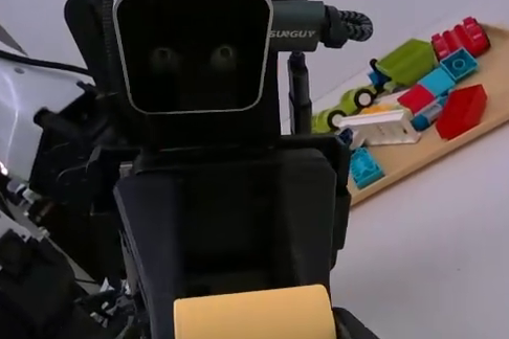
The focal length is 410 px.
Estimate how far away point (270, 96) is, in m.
0.152
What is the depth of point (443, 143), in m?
0.429
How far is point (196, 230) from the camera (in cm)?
14.8
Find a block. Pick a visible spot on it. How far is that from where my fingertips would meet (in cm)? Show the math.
Where the fingertips would meet: pixel (234, 332), depth ≈ 9.5 cm
Block: pixel (464, 108), depth ≈ 42.3 cm
Forward = object depth - fingertip depth = 42.3 - 9.5 = 32.8 cm
Right of the fingertips ≈ 24.1 cm
Down from the fingertips ≈ -11.1 cm
Total distance = sqrt(forward^2 + right^2 + down^2) = sqrt(32.8^2 + 24.1^2 + (-11.1)^2) = 42.2 cm
